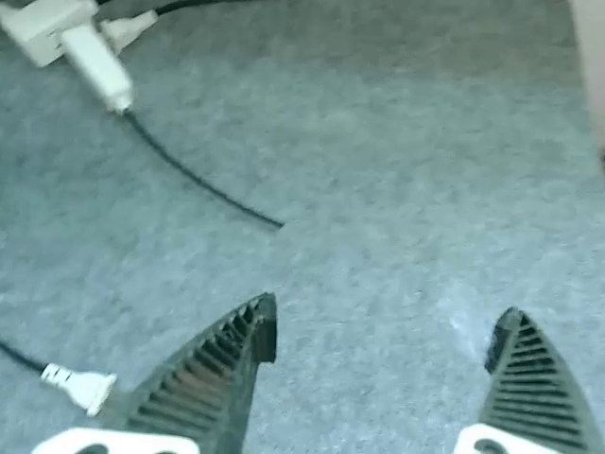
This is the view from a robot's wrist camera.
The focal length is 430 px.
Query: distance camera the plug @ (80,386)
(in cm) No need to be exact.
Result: Close to 25 cm.
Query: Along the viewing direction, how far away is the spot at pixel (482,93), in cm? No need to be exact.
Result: 37 cm from the camera.
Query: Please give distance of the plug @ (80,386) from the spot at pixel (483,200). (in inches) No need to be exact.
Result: Close to 13 in.
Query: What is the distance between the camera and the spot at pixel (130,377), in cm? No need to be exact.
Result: Looks like 27 cm.
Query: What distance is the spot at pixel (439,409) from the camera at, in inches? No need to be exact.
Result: 12 in.
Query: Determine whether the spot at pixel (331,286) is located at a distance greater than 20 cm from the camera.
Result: yes
